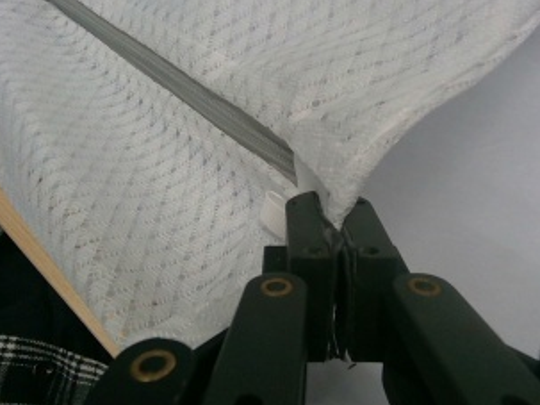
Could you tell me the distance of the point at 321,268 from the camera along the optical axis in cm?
7.8

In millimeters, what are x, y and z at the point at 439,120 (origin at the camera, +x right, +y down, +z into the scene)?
(63, -31, 141)

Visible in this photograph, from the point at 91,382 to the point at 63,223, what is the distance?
114mm

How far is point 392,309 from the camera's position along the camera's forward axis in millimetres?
68

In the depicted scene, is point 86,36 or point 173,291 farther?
point 86,36

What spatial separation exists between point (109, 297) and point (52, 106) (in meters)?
0.10

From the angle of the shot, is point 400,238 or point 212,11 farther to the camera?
point 212,11

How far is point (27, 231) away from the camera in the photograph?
0.18 metres

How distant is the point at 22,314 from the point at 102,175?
0.13m

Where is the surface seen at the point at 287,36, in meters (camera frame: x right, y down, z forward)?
(0.007, -0.066, 0.154)

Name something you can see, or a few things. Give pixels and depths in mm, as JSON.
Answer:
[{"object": "grey zipper", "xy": [173, 84], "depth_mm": 170}]

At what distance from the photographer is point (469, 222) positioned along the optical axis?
0.423ft

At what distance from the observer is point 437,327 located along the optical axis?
5.9cm

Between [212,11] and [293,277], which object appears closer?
[293,277]

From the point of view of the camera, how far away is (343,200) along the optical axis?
94 mm

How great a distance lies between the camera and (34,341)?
231 millimetres

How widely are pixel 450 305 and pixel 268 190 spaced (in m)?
0.08

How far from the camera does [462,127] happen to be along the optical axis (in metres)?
0.14
